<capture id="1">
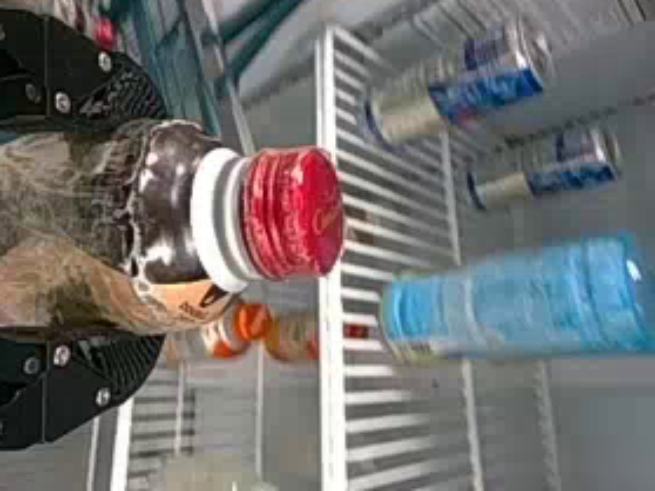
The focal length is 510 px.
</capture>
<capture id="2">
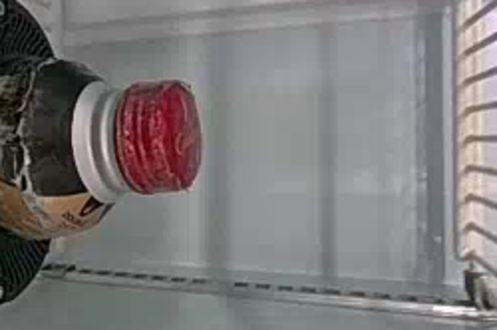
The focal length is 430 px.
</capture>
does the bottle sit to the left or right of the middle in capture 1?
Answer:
right
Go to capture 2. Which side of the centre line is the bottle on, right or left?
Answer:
left
